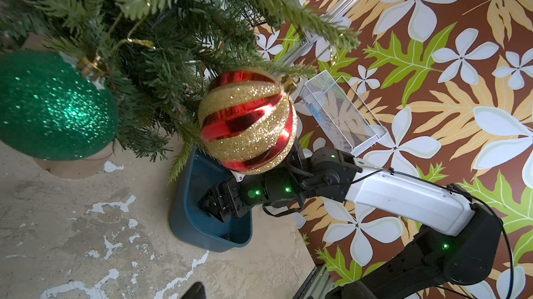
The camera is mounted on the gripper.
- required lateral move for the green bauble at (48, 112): Left.
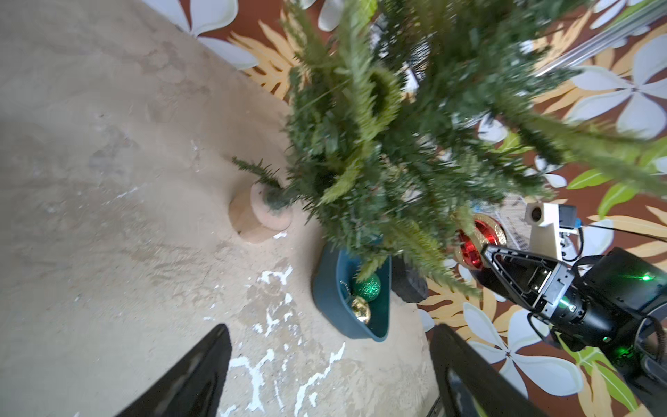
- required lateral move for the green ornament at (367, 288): Right.
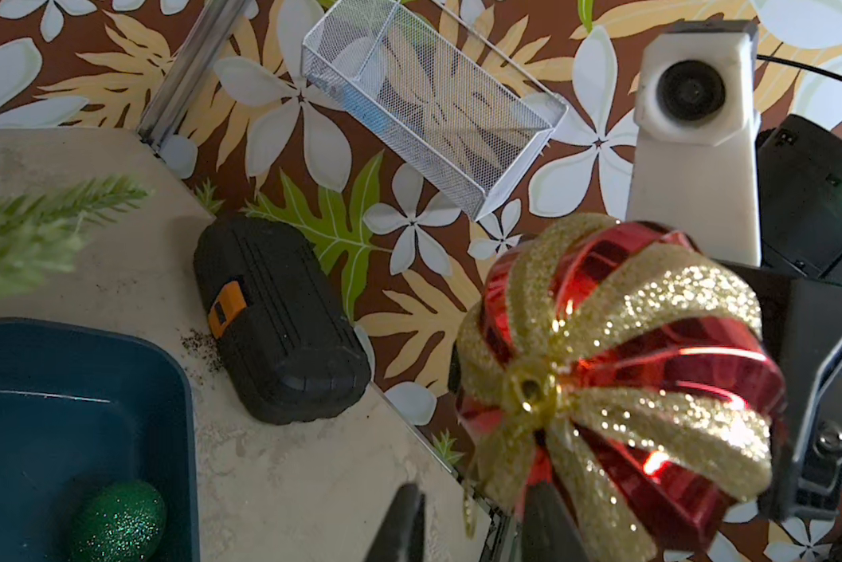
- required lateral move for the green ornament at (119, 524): Left.
